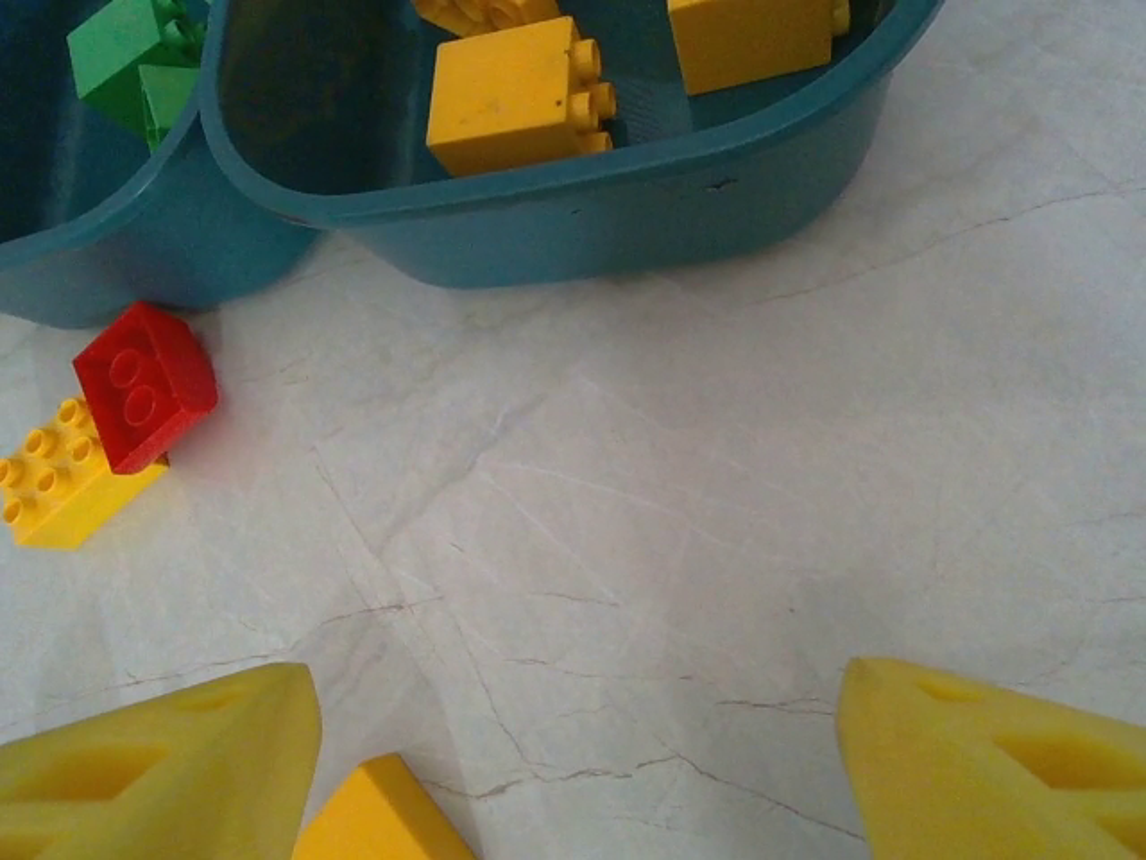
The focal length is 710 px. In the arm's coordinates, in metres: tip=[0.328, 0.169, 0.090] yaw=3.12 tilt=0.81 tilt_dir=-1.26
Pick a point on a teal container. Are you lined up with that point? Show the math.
Teal container: at (316, 85)
Where the gripper would land if lowered straight down: (682, 675)
Error right in the image: about -0.086 m
Error up in the image: about 0.157 m
Image right, in the arm's axes = (cos(yaw), sin(yaw)) = (cos(3.12), sin(3.12)) = (-1.000, 0.022)
Image up, in the arm's axes = (-sin(yaw), cos(yaw)) = (-0.022, -1.000)
Move = error right * image right + error up * image up = -0.086 * (-1.000, 0.022) + 0.157 * (-0.022, -1.000) = (0.083, -0.159) m
Target = tip + move = (0.328, 0.169) + (0.083, -0.159) = (0.411, 0.010) m
Length of the move = sqrt(0.083^2 + (-0.159)^2) = 0.179 m
Lined up (within 0.02 m)? 0.179 >= 0.02, so no
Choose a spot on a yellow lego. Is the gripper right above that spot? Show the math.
Yellow lego: at (520, 99)
Where the gripper would land if lowered straight down: (682, 675)
Error right in the image: about -0.026 m
Error up in the image: about 0.137 m
Image right, in the arm's axes = (cos(yaw), sin(yaw)) = (cos(3.12), sin(3.12)) = (-1.000, 0.022)
Image up, in the arm's axes = (-sin(yaw), cos(yaw)) = (-0.022, -1.000)
Move = error right * image right + error up * image up = -0.026 * (-1.000, 0.022) + 0.137 * (-0.022, -1.000) = (0.023, -0.138) m
Target = tip + move = (0.328, 0.169) + (0.023, -0.138) = (0.351, 0.031) m
Length of the move = sqrt(0.023^2 + (-0.138)^2) = 0.140 m
Lined up (within 0.02 m)? 0.140 >= 0.02, so no
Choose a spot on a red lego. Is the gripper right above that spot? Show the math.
Red lego: at (145, 375)
Where the gripper would land if lowered straight down: (682, 675)
Error right in the image: about -0.158 m
Error up in the image: about 0.088 m
Image right, in the arm's axes = (cos(yaw), sin(yaw)) = (cos(3.12), sin(3.12)) = (-1.000, 0.022)
Image up, in the arm's axes = (-sin(yaw), cos(yaw)) = (-0.022, -1.000)
Move = error right * image right + error up * image up = -0.158 * (-1.000, 0.022) + 0.088 * (-0.022, -1.000) = (0.156, -0.091) m
Target = tip + move = (0.328, 0.169) + (0.156, -0.091) = (0.484, 0.078) m
Length of the move = sqrt(0.156^2 + (-0.091)^2) = 0.181 m
Lined up (within 0.02 m)? 0.181 >= 0.02, so no
